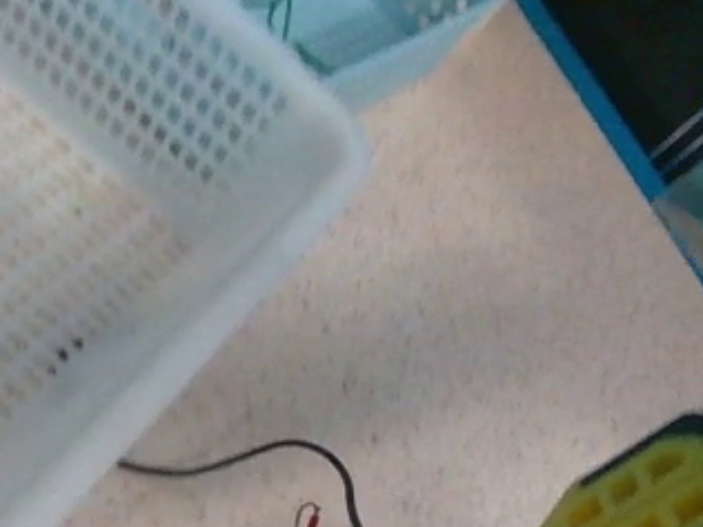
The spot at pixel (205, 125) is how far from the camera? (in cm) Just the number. 44.0
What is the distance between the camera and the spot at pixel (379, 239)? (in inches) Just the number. 21.4
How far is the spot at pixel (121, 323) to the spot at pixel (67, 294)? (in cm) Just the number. 2.8
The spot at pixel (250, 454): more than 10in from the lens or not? yes
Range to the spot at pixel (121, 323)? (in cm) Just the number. 40.7
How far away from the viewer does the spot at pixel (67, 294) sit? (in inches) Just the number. 15.8
